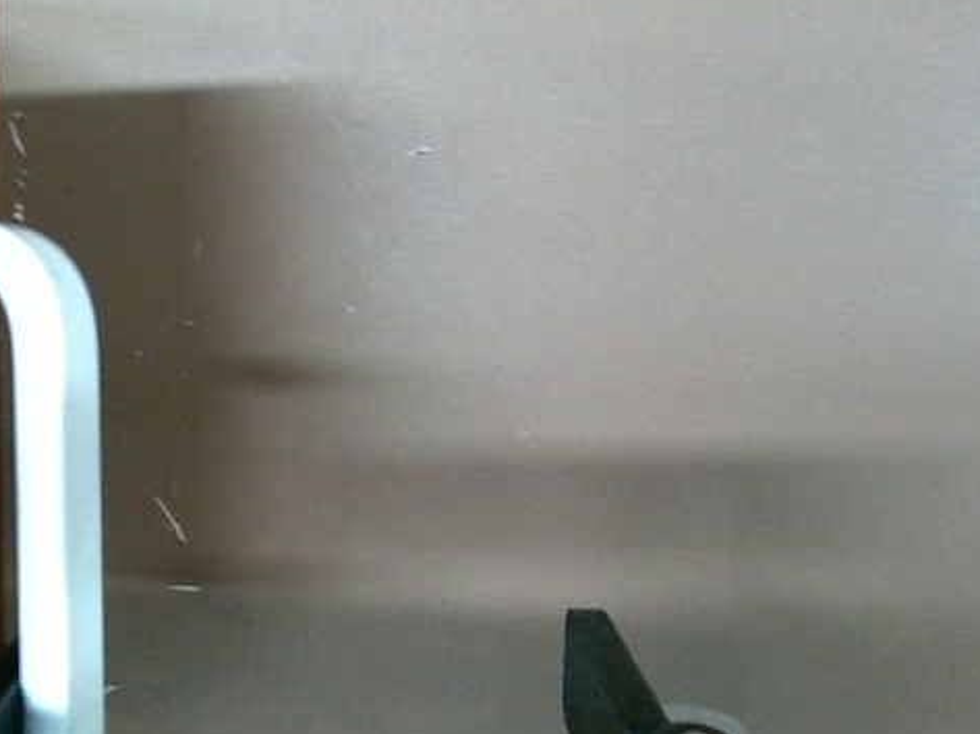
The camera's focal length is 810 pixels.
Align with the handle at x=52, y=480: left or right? Left.
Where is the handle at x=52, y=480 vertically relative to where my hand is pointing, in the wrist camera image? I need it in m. Up 0.045 m.
